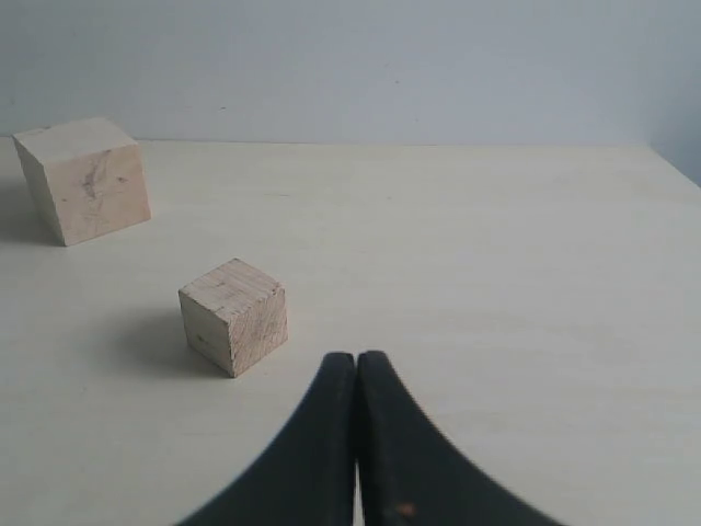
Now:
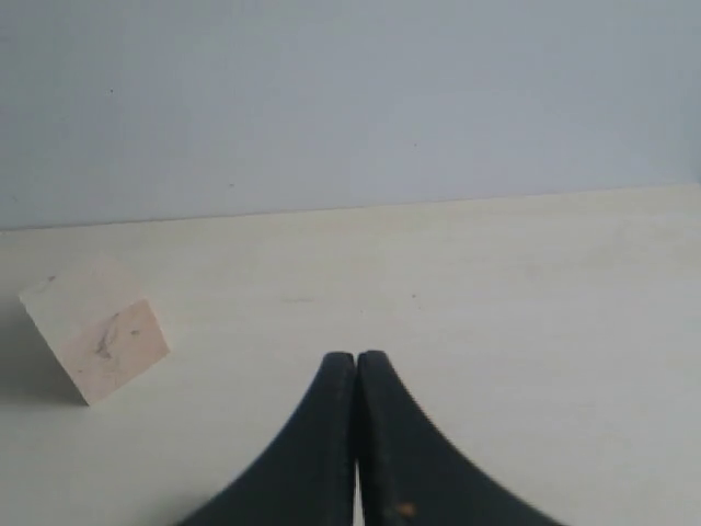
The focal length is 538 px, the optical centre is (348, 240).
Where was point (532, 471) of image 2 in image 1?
[494, 308]
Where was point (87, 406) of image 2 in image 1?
[64, 246]
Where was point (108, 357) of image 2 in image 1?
[93, 197]
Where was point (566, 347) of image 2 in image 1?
[528, 235]
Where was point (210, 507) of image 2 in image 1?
on the gripper
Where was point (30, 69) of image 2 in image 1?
out of view
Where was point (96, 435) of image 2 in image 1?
[71, 266]
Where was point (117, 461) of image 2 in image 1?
[90, 284]
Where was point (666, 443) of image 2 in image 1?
[619, 296]
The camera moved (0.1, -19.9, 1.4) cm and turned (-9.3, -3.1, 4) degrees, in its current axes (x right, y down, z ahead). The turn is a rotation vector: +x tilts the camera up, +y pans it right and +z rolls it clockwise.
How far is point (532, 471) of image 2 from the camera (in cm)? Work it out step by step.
In image 1: (494, 308)
Lens distortion: small
Without the rotation = (494, 308) rotated by (9.3, 3.1, -4) degrees = (526, 209)
Parallax in y = 209 − 471 = -262 px
Pixels from centre = 209 − 240 = -31 px
Depth = (focal length × move down − pixels from centre × move ahead) ÷ parallax = (538 × (-19.9) − (-31) × 1.4) ÷ (-262) = (-10706.2 − (-43.4)) ÷ (-262) = -10662.8 ÷ (-262) = 40.7 cm
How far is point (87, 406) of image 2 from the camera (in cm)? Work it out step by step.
In image 1: (64, 246)
Lens distortion: small
Without the rotation = (64, 246) rotated by (9.3, 3.1, -4) degrees = (96, 178)
Parallax in y = 178 − 406 = -228 px
Pixels from centre = 178 − 240 = -62 px
Depth = (focal length × move down − pixels from centre × move ahead) ÷ parallax = (538 × (-19.9) − (-62) × 1.4) ÷ (-228) = (-10706.2 − (-86.8)) ÷ (-228) = -10619.4 ÷ (-228) = 46.6 cm
